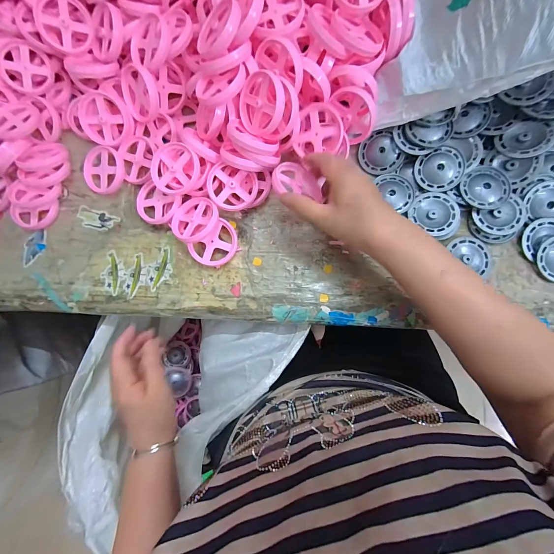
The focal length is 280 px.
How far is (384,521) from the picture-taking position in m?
0.175

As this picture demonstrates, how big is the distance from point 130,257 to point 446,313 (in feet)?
1.287

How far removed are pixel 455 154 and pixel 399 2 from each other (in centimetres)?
17.6

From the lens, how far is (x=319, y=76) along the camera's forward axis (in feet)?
1.059

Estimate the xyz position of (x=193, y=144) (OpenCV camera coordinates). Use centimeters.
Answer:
(-10.6, -16.6, 35.0)

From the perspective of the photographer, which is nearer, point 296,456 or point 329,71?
point 296,456

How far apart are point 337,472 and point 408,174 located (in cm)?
34.7

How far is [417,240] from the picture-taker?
25.2 cm

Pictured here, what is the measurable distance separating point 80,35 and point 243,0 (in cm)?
24.8

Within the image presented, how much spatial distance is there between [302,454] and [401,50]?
17.27 inches

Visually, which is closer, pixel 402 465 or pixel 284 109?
pixel 402 465

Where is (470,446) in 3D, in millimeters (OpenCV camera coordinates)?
(136, 119, 196)

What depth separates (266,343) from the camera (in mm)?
401

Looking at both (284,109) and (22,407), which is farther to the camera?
(22,407)

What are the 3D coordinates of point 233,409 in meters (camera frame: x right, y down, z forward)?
(-0.055, 0.167, 0.351)

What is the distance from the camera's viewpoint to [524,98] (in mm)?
323

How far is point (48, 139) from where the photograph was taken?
1.376 ft

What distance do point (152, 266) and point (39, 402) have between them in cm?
37.3

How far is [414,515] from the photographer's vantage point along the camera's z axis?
171 mm

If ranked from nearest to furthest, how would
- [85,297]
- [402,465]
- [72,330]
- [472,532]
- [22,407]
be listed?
[472,532] → [402,465] → [85,297] → [22,407] → [72,330]

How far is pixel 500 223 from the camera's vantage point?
0.346 metres

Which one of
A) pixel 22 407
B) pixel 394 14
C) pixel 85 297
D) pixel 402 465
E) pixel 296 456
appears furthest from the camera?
pixel 22 407

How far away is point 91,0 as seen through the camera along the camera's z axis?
370 millimetres
